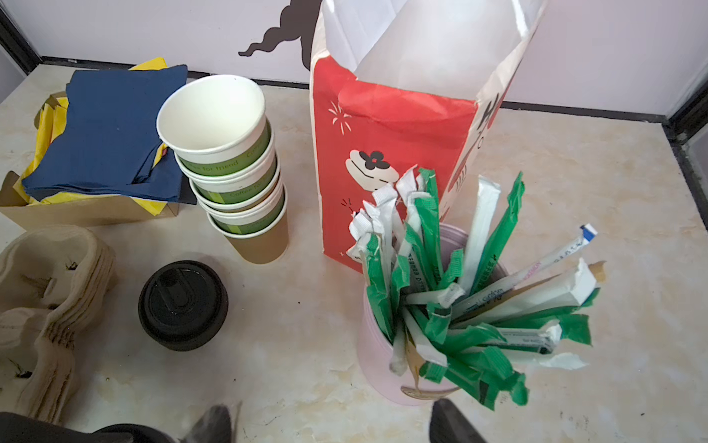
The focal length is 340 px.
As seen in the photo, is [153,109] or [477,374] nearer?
[477,374]

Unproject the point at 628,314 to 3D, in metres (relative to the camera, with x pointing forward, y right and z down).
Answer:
(0.395, 0.301, 0.097)

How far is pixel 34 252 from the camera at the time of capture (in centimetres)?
34.7

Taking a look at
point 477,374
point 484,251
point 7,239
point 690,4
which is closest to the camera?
point 477,374

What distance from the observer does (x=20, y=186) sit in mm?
419

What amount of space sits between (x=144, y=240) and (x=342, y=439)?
0.336m

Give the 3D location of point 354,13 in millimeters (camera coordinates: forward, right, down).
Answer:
(264, -1, -152)

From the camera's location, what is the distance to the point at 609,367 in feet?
1.200

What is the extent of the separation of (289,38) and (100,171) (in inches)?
14.06

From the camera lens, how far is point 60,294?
0.350 metres

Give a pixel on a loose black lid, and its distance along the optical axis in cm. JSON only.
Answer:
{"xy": [183, 304], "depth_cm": 34.1}

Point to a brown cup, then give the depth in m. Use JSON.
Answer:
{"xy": [265, 245], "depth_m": 0.363}

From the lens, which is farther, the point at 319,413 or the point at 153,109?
the point at 153,109

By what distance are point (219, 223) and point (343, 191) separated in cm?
13.7

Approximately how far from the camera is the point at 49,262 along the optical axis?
358 mm

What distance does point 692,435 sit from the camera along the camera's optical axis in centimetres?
33.7

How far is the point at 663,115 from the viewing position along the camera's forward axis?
593 mm

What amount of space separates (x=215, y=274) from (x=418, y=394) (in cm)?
24.8

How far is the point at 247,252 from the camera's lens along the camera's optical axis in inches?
14.58
